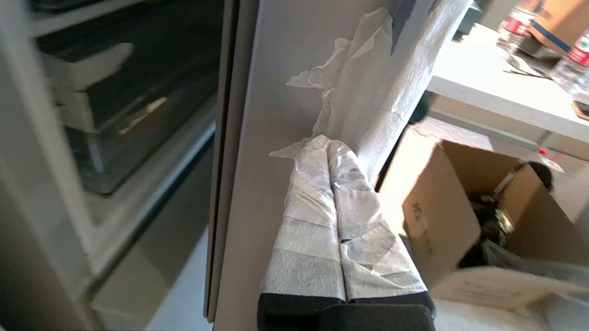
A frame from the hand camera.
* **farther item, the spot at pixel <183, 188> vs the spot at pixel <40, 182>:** The spot at pixel <183, 188>.
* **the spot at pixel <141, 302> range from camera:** 30 cm.
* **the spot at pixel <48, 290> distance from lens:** 25 cm.
